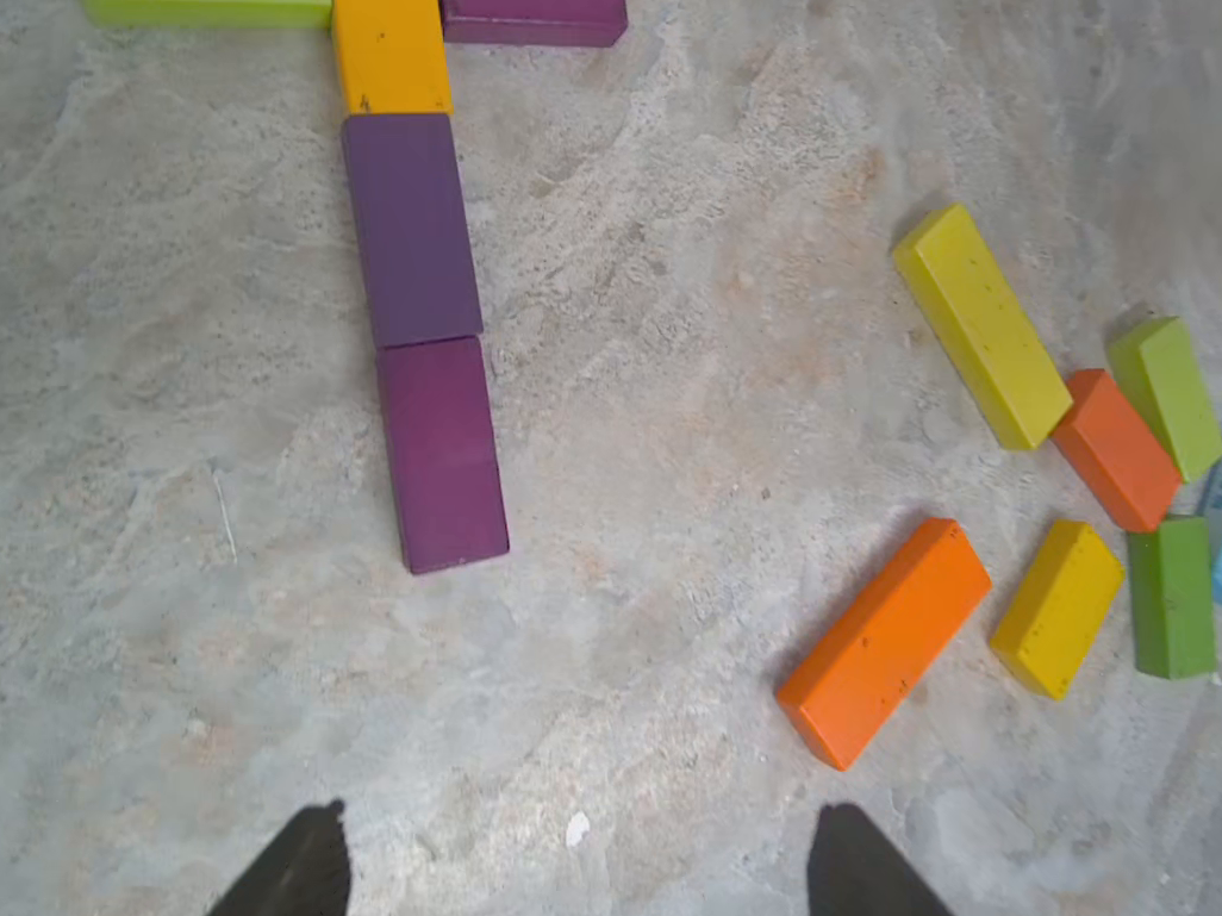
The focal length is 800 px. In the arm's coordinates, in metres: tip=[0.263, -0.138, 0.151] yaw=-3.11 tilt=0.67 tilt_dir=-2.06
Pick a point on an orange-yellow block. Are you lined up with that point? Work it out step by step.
Orange-yellow block: at (908, 614)
Spot straight below the gripper: (405, 623)
Offset right in the picture ≈ 0.165 m
Offset up in the picture ≈ -0.007 m
Picture right, in the arm's axes = (cos(yaw), sin(yaw)) = (cos(-3.11), sin(-3.11)) = (-1.000, -0.032)
Picture up, in the arm's axes = (-sin(yaw), cos(yaw)) = (0.032, -1.000)
Move = offset right × picture right + offset up × picture up = 0.165 × (-1.000, -0.032) + (-0.007) × (0.032, -1.000) = (-0.165, 0.002) m
Target = tip + move = (0.263, -0.138) + (-0.165, 0.002) = (0.098, -0.136) m
Distance to move = √((-0.165)² + 0.002²) = 0.165 m
Lined up (within 0.02 m)? 0.165 ≥ 0.02, so no
